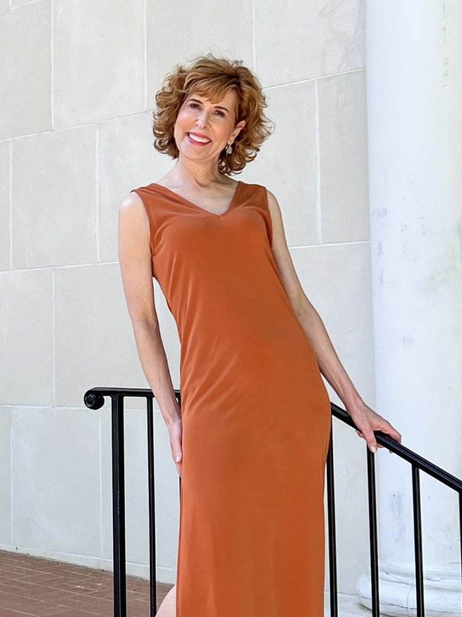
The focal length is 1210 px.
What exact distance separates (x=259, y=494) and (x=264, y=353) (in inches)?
11.7

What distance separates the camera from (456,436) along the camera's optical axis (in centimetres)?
410

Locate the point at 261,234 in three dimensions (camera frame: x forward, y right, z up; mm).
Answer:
(2724, 69, 166)

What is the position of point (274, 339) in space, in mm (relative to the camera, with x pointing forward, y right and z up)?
(2593, 93, -67)

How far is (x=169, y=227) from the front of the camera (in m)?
2.64

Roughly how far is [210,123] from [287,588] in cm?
103

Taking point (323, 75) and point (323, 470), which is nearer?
point (323, 470)

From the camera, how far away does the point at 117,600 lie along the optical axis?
331 centimetres

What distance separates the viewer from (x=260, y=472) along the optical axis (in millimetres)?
2513

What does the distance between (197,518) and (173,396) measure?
334 mm

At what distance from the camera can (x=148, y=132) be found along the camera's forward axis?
551 cm

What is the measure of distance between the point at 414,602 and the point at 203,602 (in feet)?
5.86

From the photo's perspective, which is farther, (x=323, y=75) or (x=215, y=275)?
(x=323, y=75)

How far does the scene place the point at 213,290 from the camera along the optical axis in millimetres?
2604

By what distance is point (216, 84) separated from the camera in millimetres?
2712

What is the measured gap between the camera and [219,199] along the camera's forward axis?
9.09ft

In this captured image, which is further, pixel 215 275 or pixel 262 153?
pixel 262 153

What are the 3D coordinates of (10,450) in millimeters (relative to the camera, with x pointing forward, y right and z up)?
(6153, -1124, -722)

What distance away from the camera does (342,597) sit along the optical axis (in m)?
4.62

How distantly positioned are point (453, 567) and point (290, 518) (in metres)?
1.73

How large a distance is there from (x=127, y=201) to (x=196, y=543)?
77 centimetres
